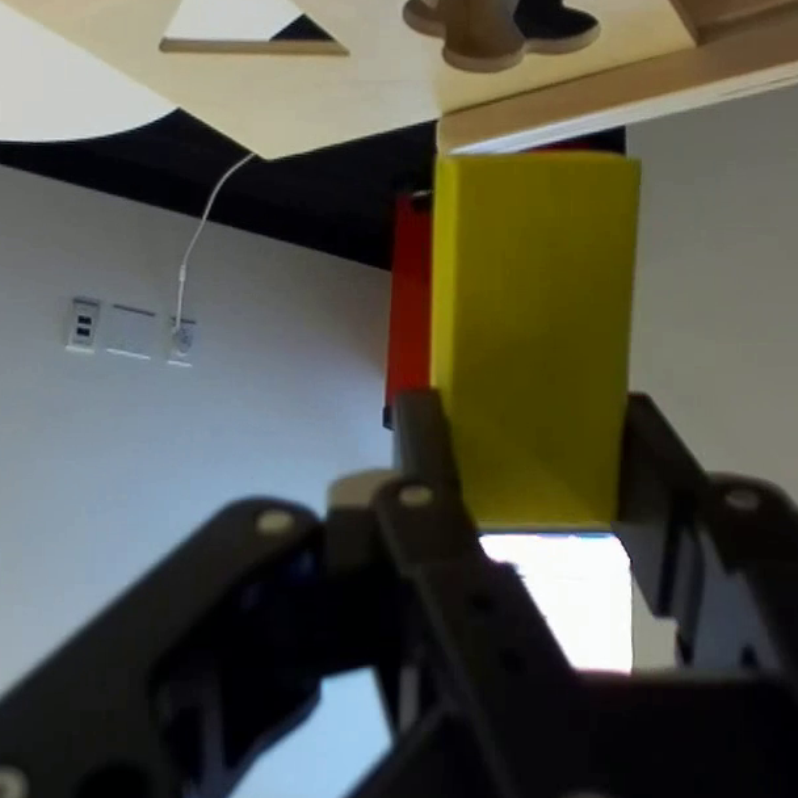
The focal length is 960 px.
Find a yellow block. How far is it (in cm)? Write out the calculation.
Pixel: (532, 226)
Opposite edges: (525, 529), (537, 154)
Span in the image = √((537 - 525)² + (529 - 154)²) = 375 px
True span ≈ 6.2 cm
Distance from the camera = focal length · true span / span in the image = 960 · 6.2 / 375 = 15.9 cm
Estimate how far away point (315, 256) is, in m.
2.569
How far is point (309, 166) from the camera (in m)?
2.296
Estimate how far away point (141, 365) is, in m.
2.292
